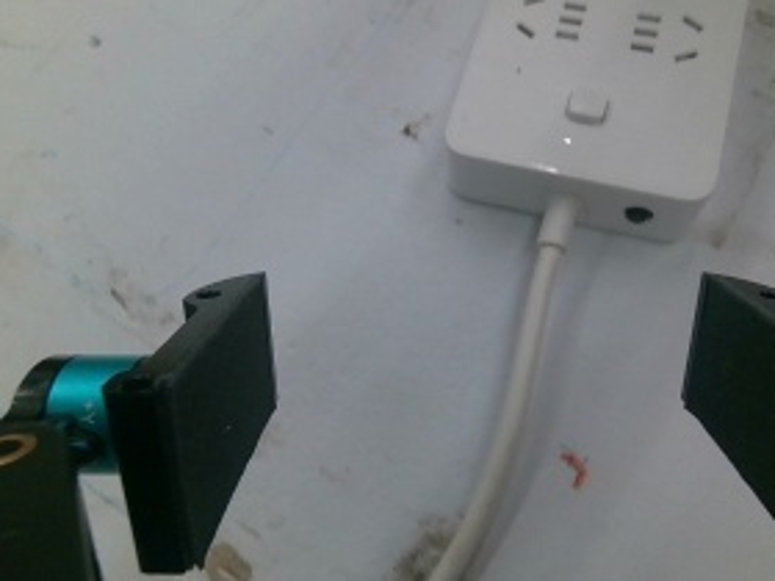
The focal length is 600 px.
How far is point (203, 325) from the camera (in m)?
0.087
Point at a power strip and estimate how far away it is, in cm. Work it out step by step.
Location: (596, 89)
Endpoints: (468, 66), (725, 110)
Span in pixels = √((725 - 468)² + (110 - 66)²) = 261 px
True span ≈ 8.4 cm
Distance = focal length × true span / span in pixels = 600 × 8.4 / 261 = 19.3 cm
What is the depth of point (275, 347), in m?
0.211
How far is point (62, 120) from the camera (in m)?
0.257
